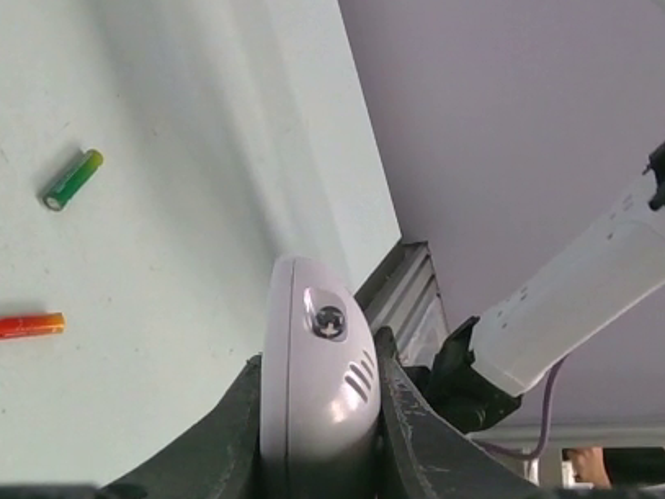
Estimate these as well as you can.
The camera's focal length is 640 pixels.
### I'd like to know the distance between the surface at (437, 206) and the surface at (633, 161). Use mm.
238

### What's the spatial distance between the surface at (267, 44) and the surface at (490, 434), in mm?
623

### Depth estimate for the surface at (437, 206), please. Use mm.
838

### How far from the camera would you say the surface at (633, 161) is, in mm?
733

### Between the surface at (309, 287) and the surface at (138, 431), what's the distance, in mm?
276

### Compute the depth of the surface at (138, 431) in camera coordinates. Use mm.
352

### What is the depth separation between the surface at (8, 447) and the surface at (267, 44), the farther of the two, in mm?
270

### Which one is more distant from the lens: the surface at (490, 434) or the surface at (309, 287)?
surface at (490, 434)

